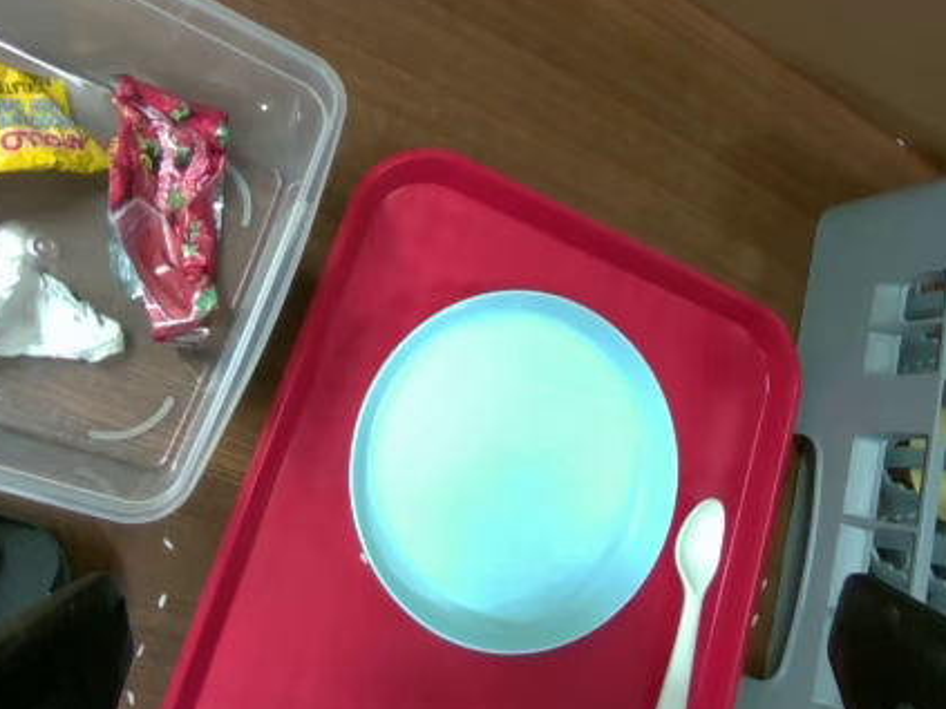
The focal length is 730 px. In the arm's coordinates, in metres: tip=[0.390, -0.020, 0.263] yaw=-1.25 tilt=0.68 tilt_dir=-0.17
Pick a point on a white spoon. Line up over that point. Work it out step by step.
White spoon: pixel (701, 533)
Where the gripper would land: (275, 494)
Offset right in the picture ≈ 0.241 m
Offset up in the picture ≈ -0.024 m
Picture right, in the arm's axes = (cos(yaw), sin(yaw)) = (cos(-1.25), sin(-1.25)) = (0.315, -0.949)
Picture up, in the arm's axes = (-sin(yaw), cos(yaw)) = (0.949, 0.315)
Move = offset right · picture right + offset up · picture up = 0.241 · (0.315, -0.949) + (-0.024) · (0.949, 0.315) = (0.053, -0.236) m
New position = tip + move = (0.390, -0.020) + (0.053, -0.236) = (0.443, -0.256) m
Distance to move = √(0.053² + (-0.236)²) = 0.242 m
Lined up to begin with (within 0.02 m)? 0.242 ≥ 0.02, so no
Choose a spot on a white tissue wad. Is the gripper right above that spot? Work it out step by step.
White tissue wad: pixel (1, 309)
Where the gripper would land: (275, 494)
Offset right in the picture ≈ -0.116 m
Offset up in the picture ≈ 0.078 m
Picture right, in the arm's axes = (cos(yaw), sin(yaw)) = (cos(-1.25), sin(-1.25)) = (0.315, -0.949)
Picture up, in the arm's axes = (-sin(yaw), cos(yaw)) = (0.949, 0.315)
Move = offset right · picture right + offset up · picture up = -0.116 · (0.315, -0.949) + 0.078 · (0.949, 0.315) = (0.037, 0.135) m
New position = tip + move = (0.390, -0.020) + (0.037, 0.135) = (0.427, 0.115) m
Distance to move = √(0.037² + 0.135²) = 0.140 m
Lined up (within 0.02 m)? 0.140 ≥ 0.02, so no
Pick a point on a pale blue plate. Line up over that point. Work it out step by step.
Pale blue plate: pixel (513, 446)
Where the gripper would land: (275, 494)
Offset right in the picture ≈ 0.123 m
Offset up in the picture ≈ 0.025 m
Picture right, in the arm's axes = (cos(yaw), sin(yaw)) = (cos(-1.25), sin(-1.25)) = (0.315, -0.949)
Picture up, in the arm's axes = (-sin(yaw), cos(yaw)) = (0.949, 0.315)
Move = offset right · picture right + offset up · picture up = 0.123 · (0.315, -0.949) + 0.025 · (0.949, 0.315) = (0.062, -0.109) m
New position = tip + move = (0.390, -0.020) + (0.062, -0.109) = (0.452, -0.129) m
Distance to move = √(0.062² + (-0.109)²) = 0.125 m
Lined up to begin with (within 0.02 m)? 0.125 ≥ 0.02, so no
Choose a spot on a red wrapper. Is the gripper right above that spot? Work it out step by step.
Red wrapper: pixel (168, 144)
Where the gripper would land: (275, 494)
Offset right in the picture ≈ -0.057 m
Offset up in the picture ≈ 0.158 m
Picture right, in the arm's axes = (cos(yaw), sin(yaw)) = (cos(-1.25), sin(-1.25)) = (0.315, -0.949)
Picture up, in the arm's axes = (-sin(yaw), cos(yaw)) = (0.949, 0.315)
Move = offset right · picture right + offset up · picture up = -0.057 · (0.315, -0.949) + 0.158 · (0.949, 0.315) = (0.132, 0.104) m
New position = tip + move = (0.390, -0.020) + (0.132, 0.104) = (0.522, 0.084) m
Distance to move = √(0.132² + 0.104²) = 0.168 m
Lined up (within 0.02 m)? 0.168 ≥ 0.02, so no
